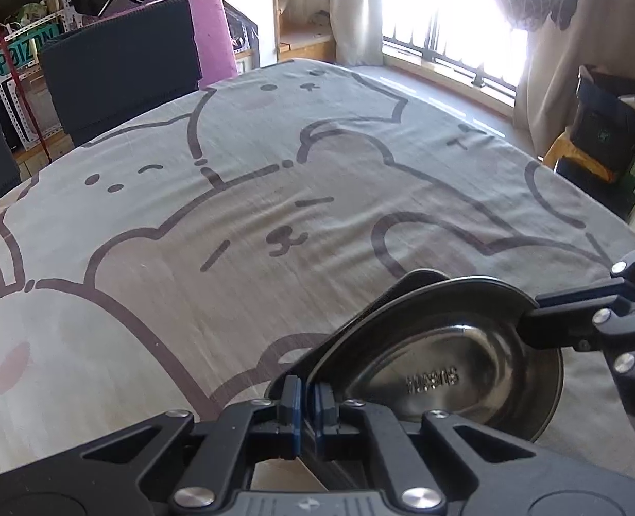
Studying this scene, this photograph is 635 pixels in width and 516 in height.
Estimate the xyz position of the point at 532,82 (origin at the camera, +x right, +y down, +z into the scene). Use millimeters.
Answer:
(1190, -1010, 1746)

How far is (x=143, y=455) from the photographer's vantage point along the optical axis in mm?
66

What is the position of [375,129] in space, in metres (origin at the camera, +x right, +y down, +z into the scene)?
(0.068, -0.154, 0.438)

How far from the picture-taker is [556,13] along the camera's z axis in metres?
1.200

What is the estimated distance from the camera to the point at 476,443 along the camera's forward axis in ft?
0.256

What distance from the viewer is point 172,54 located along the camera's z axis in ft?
2.708

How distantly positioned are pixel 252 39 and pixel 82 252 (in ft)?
7.192

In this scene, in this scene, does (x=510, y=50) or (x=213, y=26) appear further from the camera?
(x=510, y=50)

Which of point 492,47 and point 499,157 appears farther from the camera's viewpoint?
point 492,47

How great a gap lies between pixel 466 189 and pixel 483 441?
33.0cm

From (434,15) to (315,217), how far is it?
2.654 m

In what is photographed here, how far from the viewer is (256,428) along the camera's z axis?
9.7 centimetres

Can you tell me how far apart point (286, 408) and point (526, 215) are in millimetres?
336

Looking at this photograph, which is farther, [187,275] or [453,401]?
[187,275]

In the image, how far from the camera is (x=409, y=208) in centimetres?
34.4

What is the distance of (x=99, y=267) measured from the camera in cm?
29.9

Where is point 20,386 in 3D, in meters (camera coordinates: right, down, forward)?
(-0.230, 0.093, 0.219)

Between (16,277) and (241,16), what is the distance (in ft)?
7.063

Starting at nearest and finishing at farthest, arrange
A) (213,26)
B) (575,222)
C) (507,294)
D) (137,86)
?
(507,294), (575,222), (137,86), (213,26)

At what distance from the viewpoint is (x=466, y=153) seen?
412mm

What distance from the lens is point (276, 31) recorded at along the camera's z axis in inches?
83.87

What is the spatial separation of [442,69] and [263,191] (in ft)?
8.296

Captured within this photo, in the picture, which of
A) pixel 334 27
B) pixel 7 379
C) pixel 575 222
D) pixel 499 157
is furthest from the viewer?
pixel 334 27
